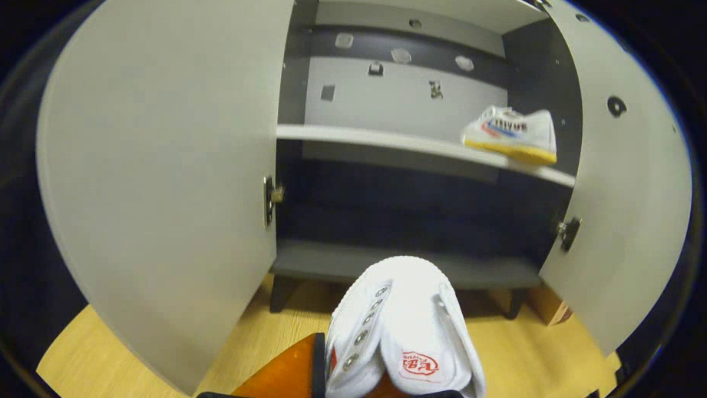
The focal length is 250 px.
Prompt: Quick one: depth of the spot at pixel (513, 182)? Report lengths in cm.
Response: 48.3 cm

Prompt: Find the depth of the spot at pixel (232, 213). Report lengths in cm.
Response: 19.1 cm

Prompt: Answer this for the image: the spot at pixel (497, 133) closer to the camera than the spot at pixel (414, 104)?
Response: yes

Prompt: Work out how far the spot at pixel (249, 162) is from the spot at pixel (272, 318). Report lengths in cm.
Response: 28.9 cm

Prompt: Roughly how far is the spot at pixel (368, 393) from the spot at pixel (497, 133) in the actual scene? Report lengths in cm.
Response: 37.0 cm

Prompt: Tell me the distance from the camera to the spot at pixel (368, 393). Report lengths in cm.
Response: 6.9 cm

